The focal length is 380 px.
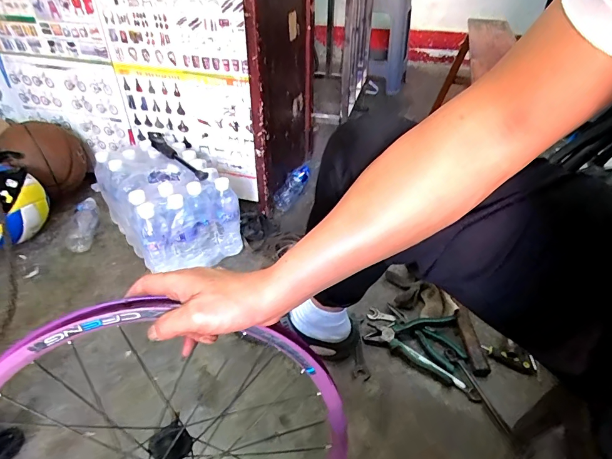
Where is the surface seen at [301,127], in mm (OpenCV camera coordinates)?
(-16, -360, 1328)

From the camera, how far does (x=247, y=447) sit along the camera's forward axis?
61.3 cm

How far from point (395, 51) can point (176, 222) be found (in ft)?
5.052

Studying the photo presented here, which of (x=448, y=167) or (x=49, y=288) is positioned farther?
(x=49, y=288)

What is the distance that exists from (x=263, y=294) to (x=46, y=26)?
1070mm

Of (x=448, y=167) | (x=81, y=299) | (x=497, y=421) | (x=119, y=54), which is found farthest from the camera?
(x=119, y=54)

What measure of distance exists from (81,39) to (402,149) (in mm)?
1012

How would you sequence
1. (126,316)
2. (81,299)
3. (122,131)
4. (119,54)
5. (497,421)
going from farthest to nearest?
(122,131) > (119,54) > (81,299) > (497,421) > (126,316)

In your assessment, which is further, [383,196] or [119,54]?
[119,54]

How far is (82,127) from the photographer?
1171 millimetres

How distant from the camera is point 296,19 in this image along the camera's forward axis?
106.7 centimetres

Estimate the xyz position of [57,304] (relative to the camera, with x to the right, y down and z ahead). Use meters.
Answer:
(-0.553, 0.168, 0.840)

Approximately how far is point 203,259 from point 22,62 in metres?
0.779

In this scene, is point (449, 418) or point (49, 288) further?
point (49, 288)

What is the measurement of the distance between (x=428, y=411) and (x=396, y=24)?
1.749 metres

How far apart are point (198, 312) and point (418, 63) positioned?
2449mm

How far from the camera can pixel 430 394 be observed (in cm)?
70.7

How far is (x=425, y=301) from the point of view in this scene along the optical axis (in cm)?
87.9

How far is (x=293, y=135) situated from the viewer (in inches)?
50.13

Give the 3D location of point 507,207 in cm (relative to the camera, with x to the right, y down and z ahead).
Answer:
(19.3, -2.1, 36.2)

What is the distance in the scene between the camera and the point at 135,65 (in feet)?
3.232

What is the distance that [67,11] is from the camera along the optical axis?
0.935 m

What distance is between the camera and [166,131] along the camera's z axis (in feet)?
3.551
